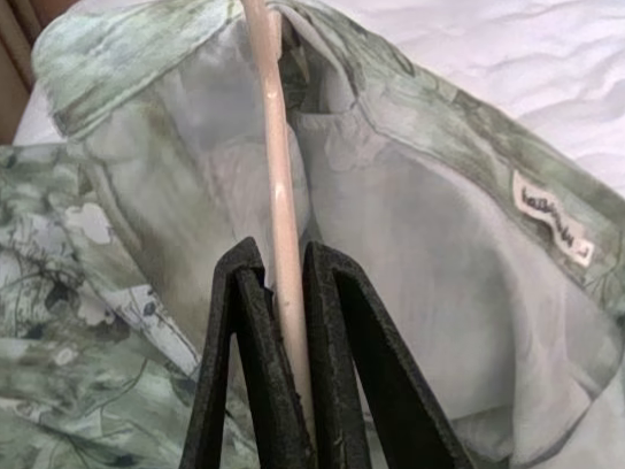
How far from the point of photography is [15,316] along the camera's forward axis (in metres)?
0.48

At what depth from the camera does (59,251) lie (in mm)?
527

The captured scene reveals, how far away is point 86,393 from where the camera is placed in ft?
1.33

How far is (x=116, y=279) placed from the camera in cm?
48.4

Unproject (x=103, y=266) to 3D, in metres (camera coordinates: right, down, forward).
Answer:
(-0.144, 0.022, 0.500)

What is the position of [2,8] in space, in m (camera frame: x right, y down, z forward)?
(-0.653, -0.475, 1.540)

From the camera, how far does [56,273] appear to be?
0.51 metres

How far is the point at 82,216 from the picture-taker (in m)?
0.54

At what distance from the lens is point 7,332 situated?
47.2cm

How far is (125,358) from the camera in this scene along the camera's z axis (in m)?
0.42

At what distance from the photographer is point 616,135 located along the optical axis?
1.653ft

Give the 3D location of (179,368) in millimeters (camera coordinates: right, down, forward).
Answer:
(-76, 76, 413)
